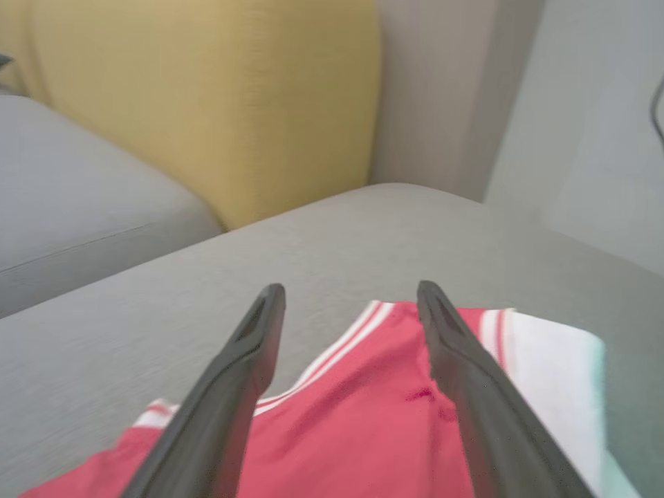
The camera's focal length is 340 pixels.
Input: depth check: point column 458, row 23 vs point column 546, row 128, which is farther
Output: Point column 546, row 128
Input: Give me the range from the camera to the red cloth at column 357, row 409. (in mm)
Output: 178 millimeters
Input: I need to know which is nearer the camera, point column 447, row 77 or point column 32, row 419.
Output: Point column 32, row 419
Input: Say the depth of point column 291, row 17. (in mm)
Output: 459 millimeters
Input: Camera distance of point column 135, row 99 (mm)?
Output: 682 millimeters
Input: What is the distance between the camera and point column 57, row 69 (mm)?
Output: 991 millimeters
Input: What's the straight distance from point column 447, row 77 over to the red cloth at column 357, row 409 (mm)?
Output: 587 millimeters
